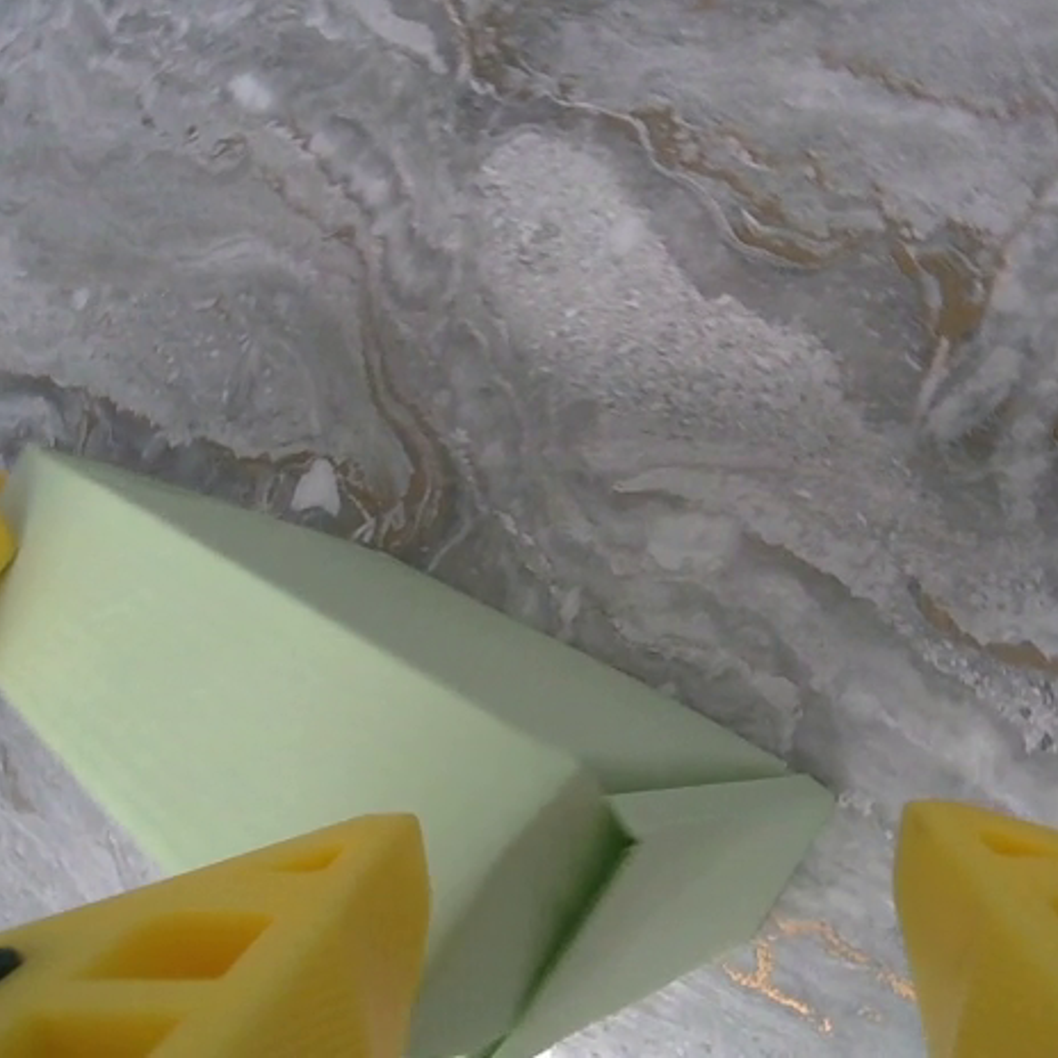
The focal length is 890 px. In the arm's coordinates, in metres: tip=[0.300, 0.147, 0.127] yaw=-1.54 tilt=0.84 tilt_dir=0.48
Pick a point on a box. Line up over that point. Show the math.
Box: pixel (261, 669)
Going straight down, the gripper lands at: (892, 810)
Error right in the picture: about -0.071 m
Error up in the picture: about 0.024 m
Picture right, in the arm's axes = (cos(yaw), sin(yaw)) = (cos(-1.54), sin(-1.54)) = (0.031, -1.000)
Picture up, in the arm's axes = (-sin(yaw), cos(yaw)) = (1.000, 0.031)
Move = error right * picture right + error up * picture up = -0.071 * (0.031, -1.000) + 0.024 * (1.000, 0.031) = (0.022, 0.072) m
Target = tip + move = (0.300, 0.147) + (0.022, 0.072) = (0.322, 0.219) m
Distance to move = sqrt(0.022^2 + 0.072^2) = 0.075 m
Lined up before moving (within 0.02 m)? 0.075 >= 0.02, so no
